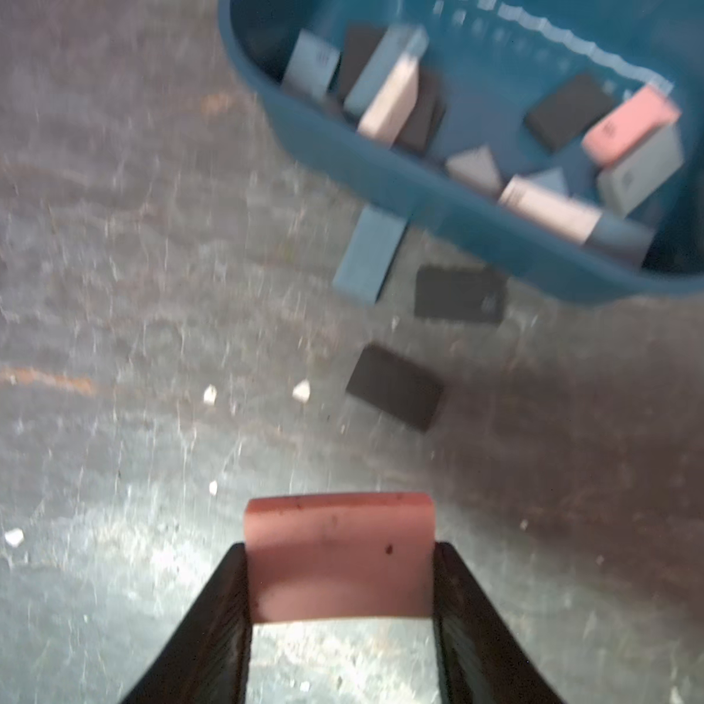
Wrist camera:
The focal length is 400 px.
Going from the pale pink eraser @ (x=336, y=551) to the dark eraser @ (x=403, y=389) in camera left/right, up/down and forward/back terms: 1.2 inches right, 0.9 inches up and 4.2 inches forward.
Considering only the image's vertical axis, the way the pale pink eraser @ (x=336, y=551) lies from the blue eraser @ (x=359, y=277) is down.
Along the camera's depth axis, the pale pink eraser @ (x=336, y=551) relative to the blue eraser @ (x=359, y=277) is closer.
